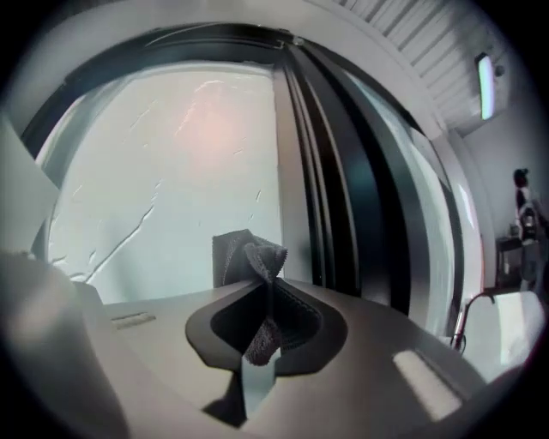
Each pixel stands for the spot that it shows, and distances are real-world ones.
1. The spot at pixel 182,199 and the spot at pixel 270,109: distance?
Going straight from the spot at pixel 182,199 to the spot at pixel 270,109 covers 197 mm.
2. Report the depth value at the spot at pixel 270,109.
Relative to the camera, the spot at pixel 270,109 sits at a depth of 180 mm.
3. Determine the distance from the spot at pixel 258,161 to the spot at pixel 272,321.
The real-world distance between the spot at pixel 258,161 and the spot at pixel 272,321 is approximately 168 mm.
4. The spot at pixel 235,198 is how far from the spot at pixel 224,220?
Straight-line distance, the spot at pixel 224,220 to the spot at pixel 235,198: 26 mm.
